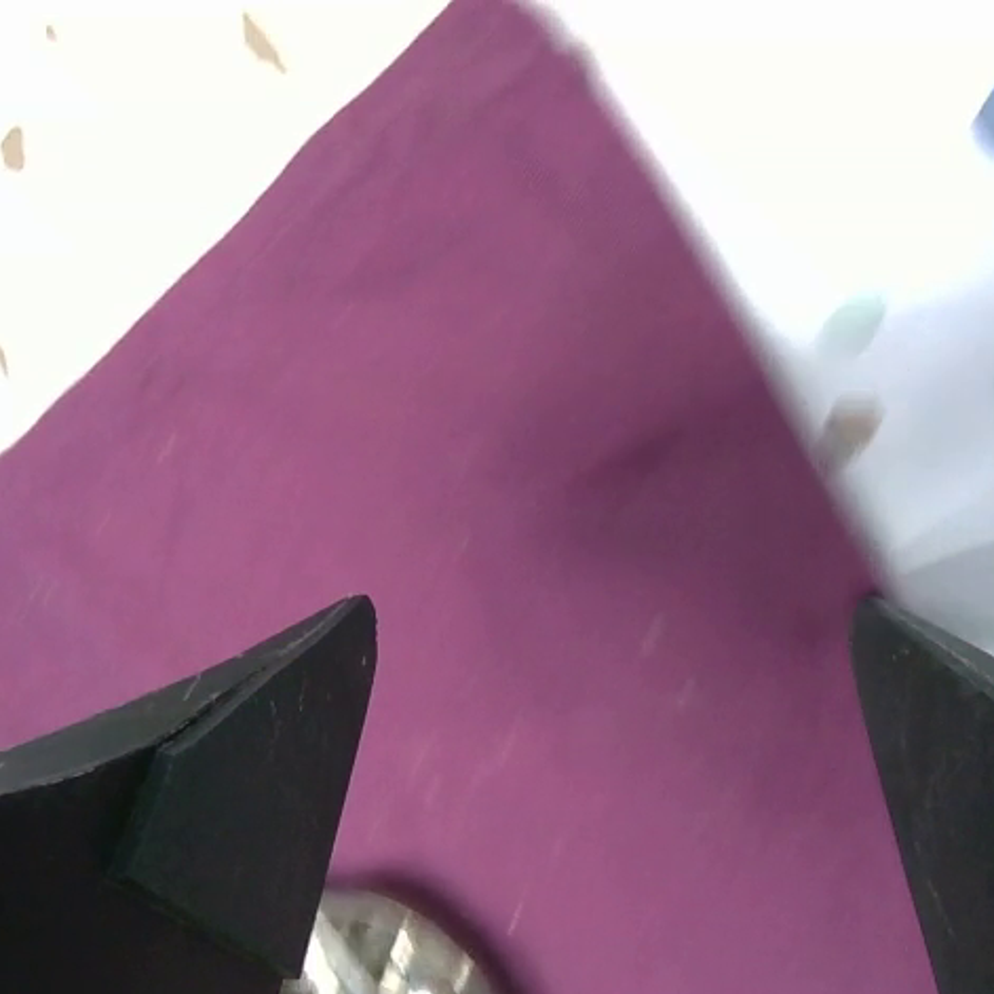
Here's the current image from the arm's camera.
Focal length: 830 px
Tool tip moves 9 cm along its heading. Still short of the cloth located at (456, 389) afterwards? (yes/no) -> No
hmm, the cloth located at (456, 389)... left of my hand or right? -> left
